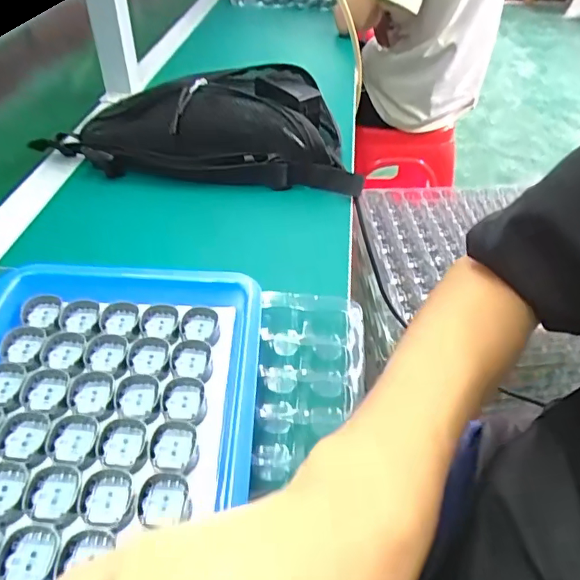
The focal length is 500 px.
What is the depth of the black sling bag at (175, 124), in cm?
55.7
